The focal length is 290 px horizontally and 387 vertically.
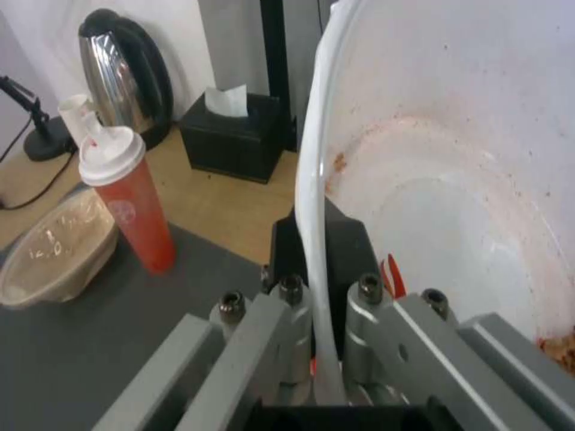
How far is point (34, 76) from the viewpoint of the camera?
1.05m

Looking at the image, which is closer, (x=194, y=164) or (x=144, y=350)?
(x=144, y=350)

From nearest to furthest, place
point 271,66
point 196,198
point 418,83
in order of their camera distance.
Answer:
point 418,83
point 196,198
point 271,66

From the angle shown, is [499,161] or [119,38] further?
[119,38]

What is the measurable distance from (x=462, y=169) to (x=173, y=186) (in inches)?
23.61

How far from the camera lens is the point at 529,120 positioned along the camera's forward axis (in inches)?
7.19

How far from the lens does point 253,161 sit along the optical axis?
2.015ft

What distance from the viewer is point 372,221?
0.633 feet

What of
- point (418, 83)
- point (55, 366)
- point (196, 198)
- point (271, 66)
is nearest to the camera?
point (418, 83)

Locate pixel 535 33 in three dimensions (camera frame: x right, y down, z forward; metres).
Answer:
(0.143, -0.079, 0.167)

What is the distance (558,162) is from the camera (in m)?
0.18

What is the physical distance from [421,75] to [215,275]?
0.42 metres

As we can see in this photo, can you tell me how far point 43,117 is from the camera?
30.60 inches

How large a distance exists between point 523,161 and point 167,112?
2.393 feet

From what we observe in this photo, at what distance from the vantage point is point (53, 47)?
0.93 meters

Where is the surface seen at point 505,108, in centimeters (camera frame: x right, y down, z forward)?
(14.0, -5.1, 18.5)

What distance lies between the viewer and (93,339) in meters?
0.46

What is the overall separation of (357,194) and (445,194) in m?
0.06

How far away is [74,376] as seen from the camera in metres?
0.42

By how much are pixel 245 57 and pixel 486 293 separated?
0.69 m

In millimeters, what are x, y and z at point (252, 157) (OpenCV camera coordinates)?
(-76, -90, 610)

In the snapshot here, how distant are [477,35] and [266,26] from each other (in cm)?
59.3

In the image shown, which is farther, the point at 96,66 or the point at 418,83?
the point at 96,66
